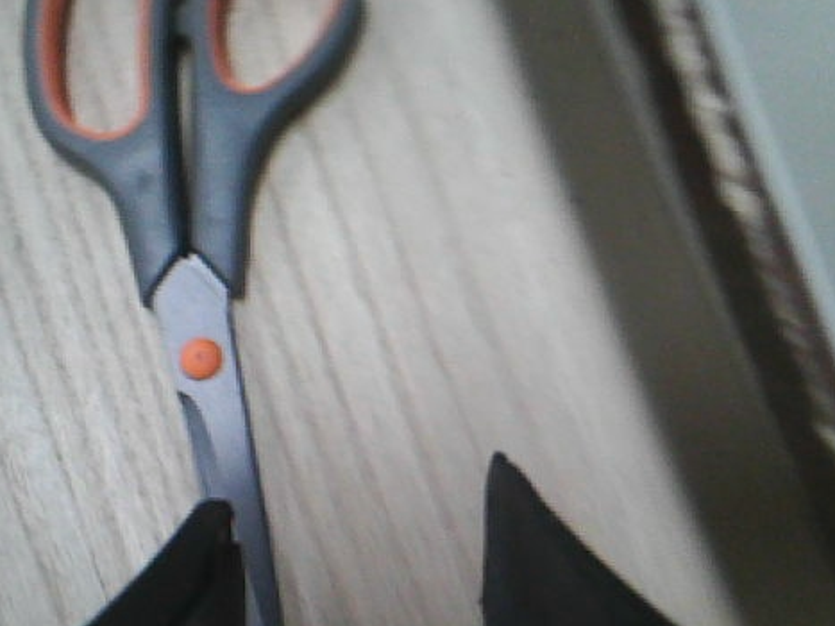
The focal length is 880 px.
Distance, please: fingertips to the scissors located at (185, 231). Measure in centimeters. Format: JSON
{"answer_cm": 11.2}
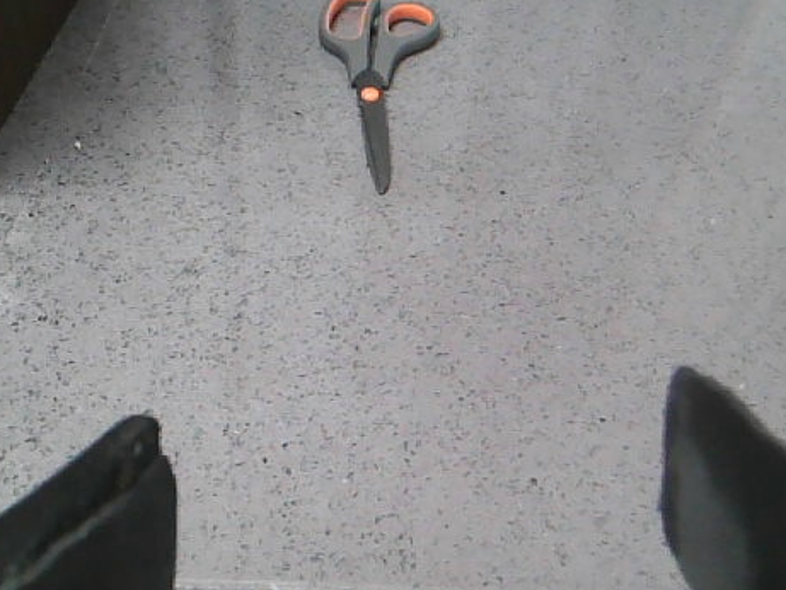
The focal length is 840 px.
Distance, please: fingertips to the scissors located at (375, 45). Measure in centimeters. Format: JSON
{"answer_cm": 44.8}
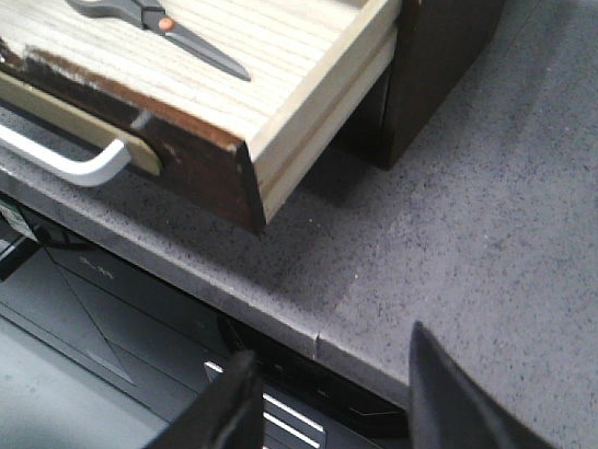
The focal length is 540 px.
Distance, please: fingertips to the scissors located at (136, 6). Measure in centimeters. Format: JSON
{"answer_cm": 37.6}
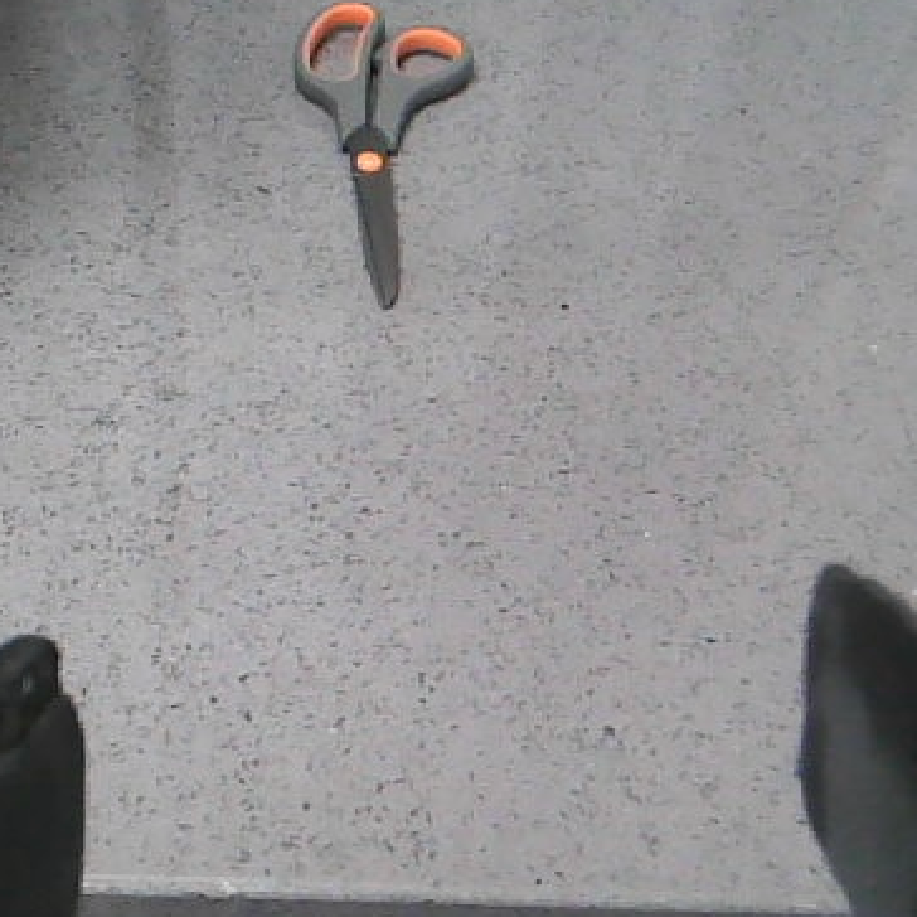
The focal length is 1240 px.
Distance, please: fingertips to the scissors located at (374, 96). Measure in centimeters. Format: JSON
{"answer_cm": 44.4}
